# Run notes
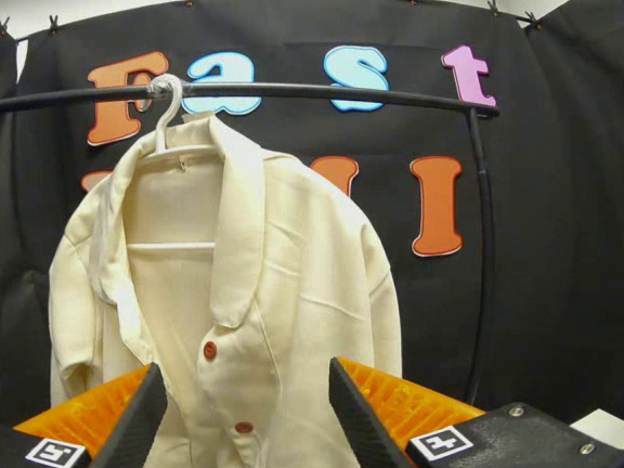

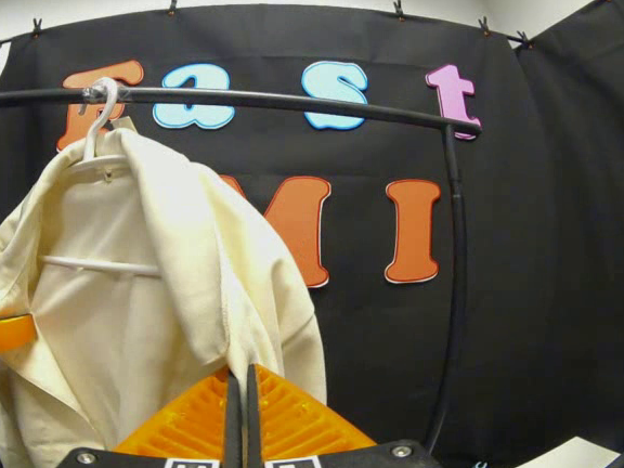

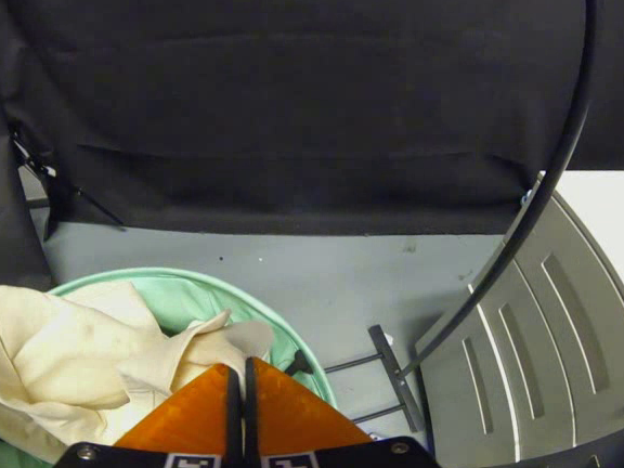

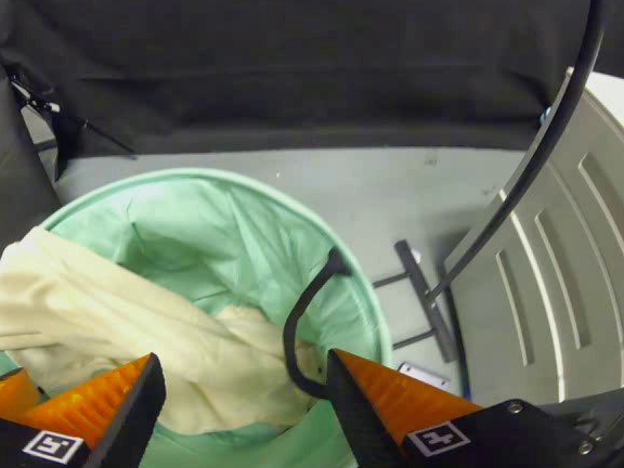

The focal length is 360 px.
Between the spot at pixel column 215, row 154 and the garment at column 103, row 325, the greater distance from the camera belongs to the spot at pixel column 215, row 154.
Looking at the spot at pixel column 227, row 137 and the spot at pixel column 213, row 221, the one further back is the spot at pixel column 227, row 137.
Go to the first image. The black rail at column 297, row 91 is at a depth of 0.386 metres.
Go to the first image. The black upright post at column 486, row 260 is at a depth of 0.466 metres.
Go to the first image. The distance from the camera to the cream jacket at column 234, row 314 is 0.258 metres.
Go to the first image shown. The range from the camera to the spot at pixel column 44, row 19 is 0.871 metres.
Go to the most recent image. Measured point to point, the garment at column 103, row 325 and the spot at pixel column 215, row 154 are 0.730 metres apart.
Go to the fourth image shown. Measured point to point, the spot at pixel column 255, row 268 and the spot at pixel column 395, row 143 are 0.734 metres apart.
